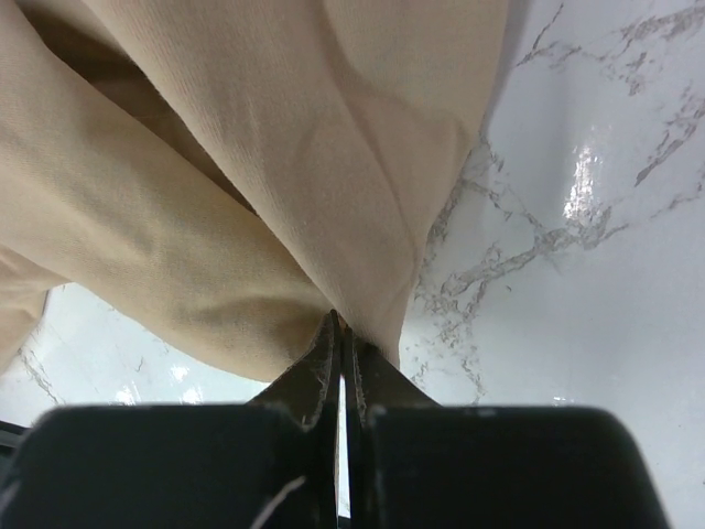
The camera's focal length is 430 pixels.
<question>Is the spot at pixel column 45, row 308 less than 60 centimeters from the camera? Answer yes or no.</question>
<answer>Yes.</answer>
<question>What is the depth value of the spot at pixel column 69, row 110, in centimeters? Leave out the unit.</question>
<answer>13.9</answer>
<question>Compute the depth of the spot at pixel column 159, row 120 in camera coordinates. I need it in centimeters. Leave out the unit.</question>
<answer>15.4</answer>
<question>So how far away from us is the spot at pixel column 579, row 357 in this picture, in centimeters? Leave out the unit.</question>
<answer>14.7</answer>
